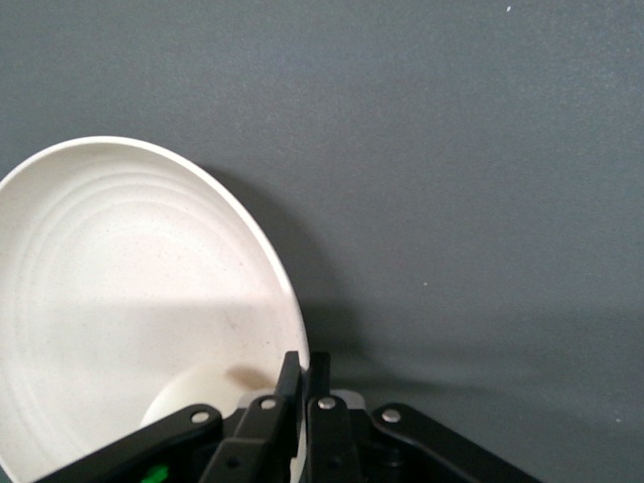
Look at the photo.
1. Is the spot at <287, 341> more in the foreground than the spot at <242, 457>? Answer yes or no.
No.
2. Is the spot at <527, 122> more in the foreground than the spot at <213, 389>? Answer yes or no.
Yes.
3. Is the spot at <150, 203> more in the foreground than the spot at <393, 452>? Answer yes or no.
No.
4. Tell me the distance from the viewpoint to the spot at <42, 123>. I need it in metres. Just the number.
0.196
5. What is the direct line distance between the spot at <42, 123> and the spot at <527, 122> in metres? Just the number.
0.225
